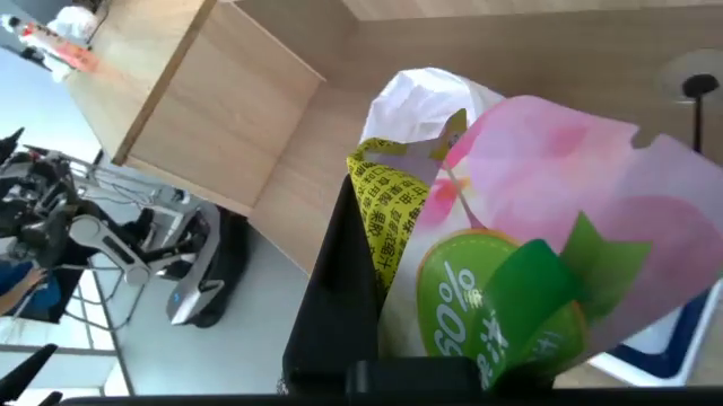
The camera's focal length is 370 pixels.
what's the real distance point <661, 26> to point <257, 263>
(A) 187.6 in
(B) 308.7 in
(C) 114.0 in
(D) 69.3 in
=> D
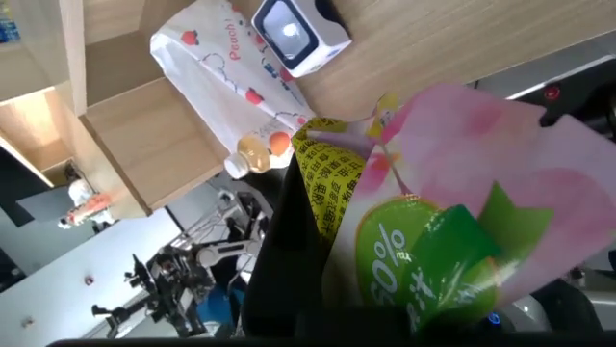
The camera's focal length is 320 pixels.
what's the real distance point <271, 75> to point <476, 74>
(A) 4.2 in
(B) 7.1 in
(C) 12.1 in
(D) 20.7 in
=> C
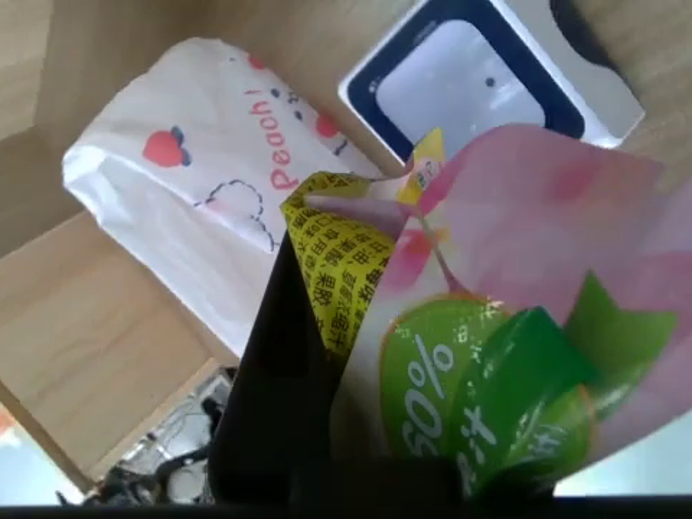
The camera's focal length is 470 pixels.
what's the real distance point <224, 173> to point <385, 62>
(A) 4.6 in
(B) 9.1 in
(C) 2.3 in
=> A
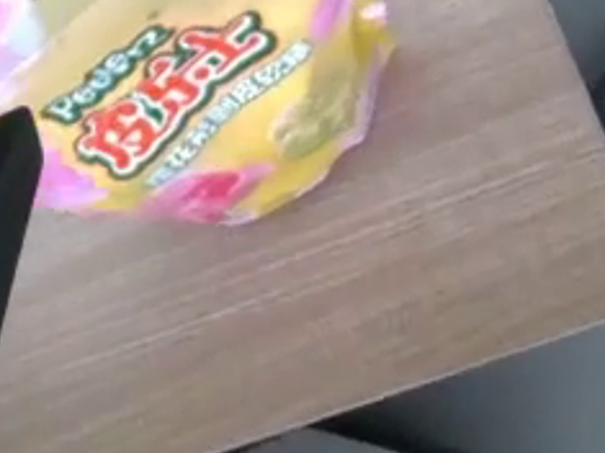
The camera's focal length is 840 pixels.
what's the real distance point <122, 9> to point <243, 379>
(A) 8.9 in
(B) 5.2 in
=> A
